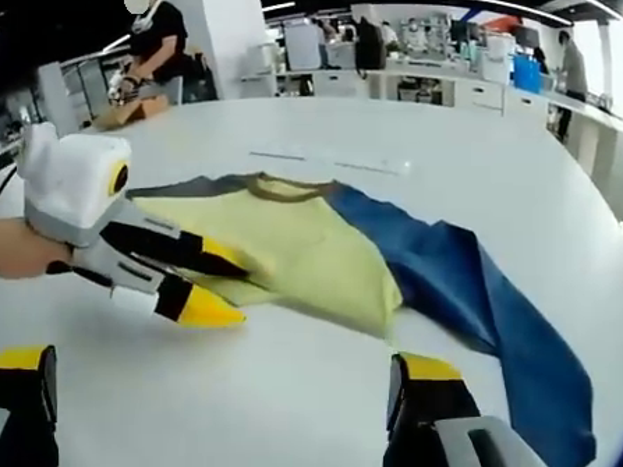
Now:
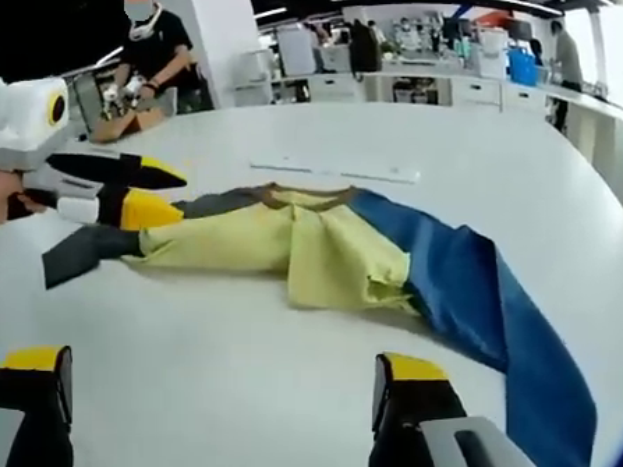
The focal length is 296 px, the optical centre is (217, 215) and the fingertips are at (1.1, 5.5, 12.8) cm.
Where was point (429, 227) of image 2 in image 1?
[403, 223]
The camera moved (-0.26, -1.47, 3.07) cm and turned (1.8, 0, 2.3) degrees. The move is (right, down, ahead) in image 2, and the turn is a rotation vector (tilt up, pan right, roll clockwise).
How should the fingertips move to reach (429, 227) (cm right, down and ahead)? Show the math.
Match in image 1: (403, 223)
Lens distortion: too large to triangulate
Depth ≈ 24.8 cm
Right of the camera ≈ 21.9 cm
Down from the camera ≈ 1.2 cm
From the fingertips = (right, down, depth) - fingertips = (21.9, 1.2, 24.8) - (1.1, 5.5, 12.8) = (20.8, -4.3, 12.0) cm
Between the fingers? no
